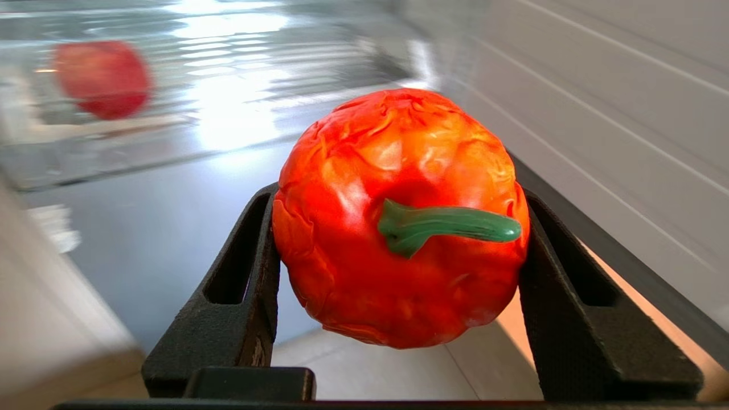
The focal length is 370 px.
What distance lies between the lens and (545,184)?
0.360 m
